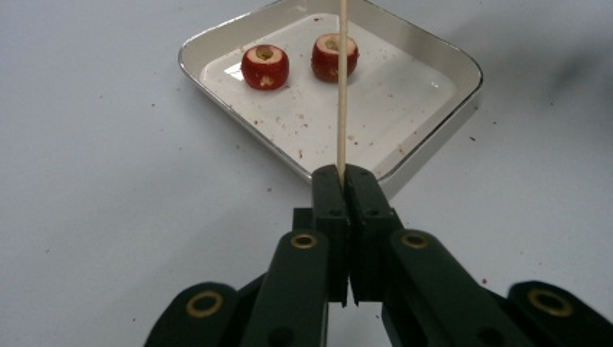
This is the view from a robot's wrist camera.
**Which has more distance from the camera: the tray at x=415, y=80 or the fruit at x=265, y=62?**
tray

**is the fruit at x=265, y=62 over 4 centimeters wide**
no

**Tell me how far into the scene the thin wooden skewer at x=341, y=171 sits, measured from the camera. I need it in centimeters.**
10

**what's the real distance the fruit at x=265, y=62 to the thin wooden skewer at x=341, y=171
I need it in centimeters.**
11

